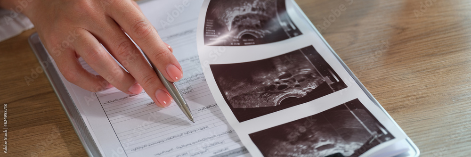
The estimated depth of the pen at column 173, row 92 from the camera is 340mm.
